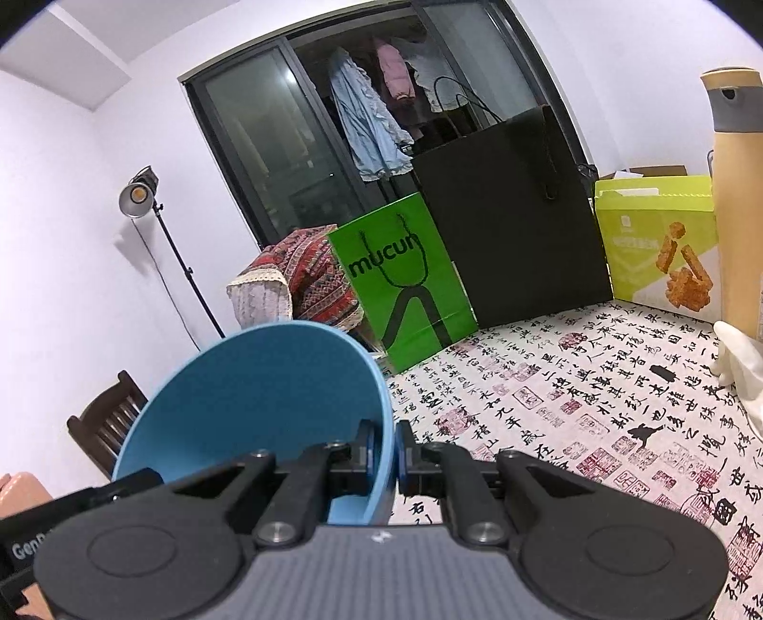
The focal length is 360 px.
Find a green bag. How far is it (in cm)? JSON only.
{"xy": [405, 281], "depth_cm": 60.3}
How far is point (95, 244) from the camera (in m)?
1.204
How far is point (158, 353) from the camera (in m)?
1.470
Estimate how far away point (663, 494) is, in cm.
21.3
